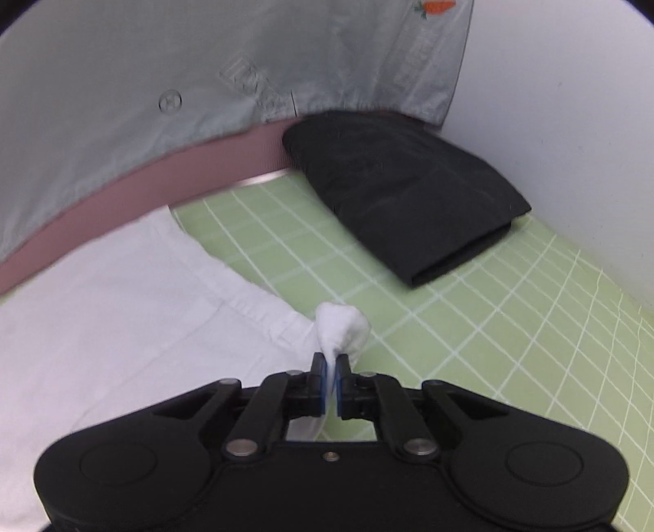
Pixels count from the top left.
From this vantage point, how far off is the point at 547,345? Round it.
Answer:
The camera is 9 inches from the point at 547,345.
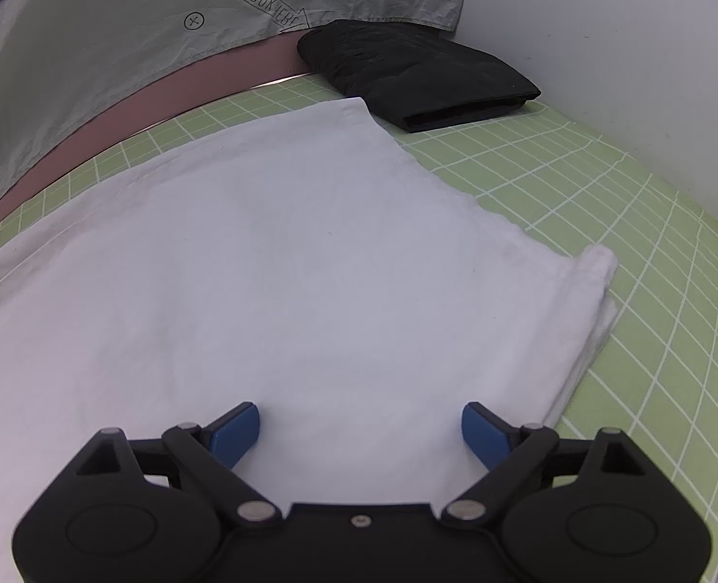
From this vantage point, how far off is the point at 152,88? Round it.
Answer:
The camera is 14 inches from the point at 152,88.
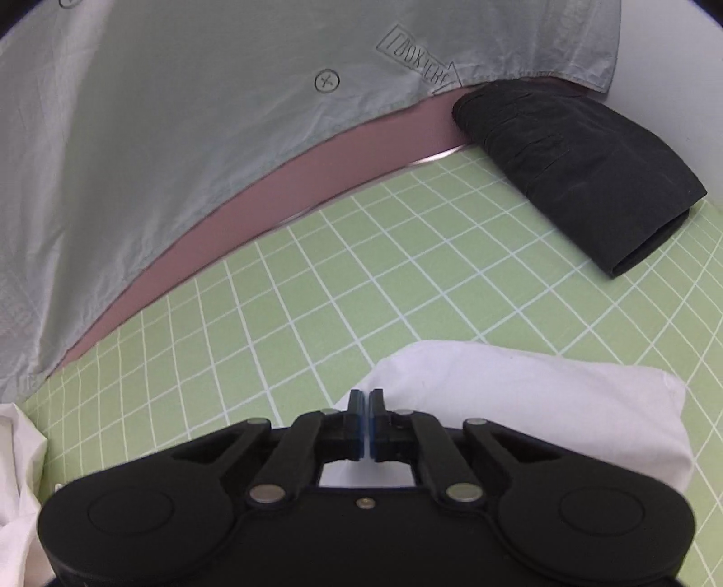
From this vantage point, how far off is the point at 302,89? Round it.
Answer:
The camera is 11 inches from the point at 302,89.
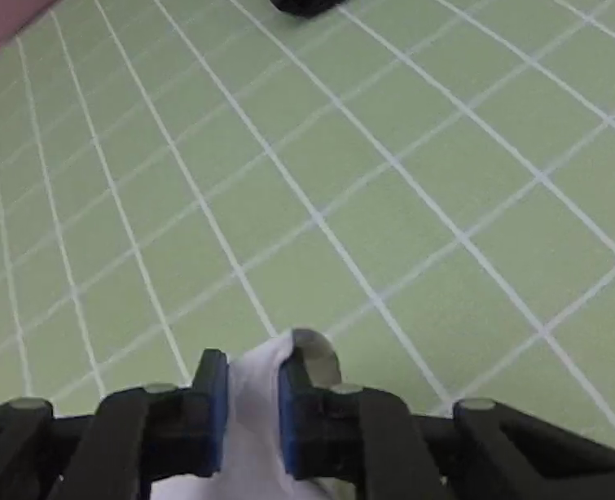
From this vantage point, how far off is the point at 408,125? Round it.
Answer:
The camera is 9 inches from the point at 408,125.
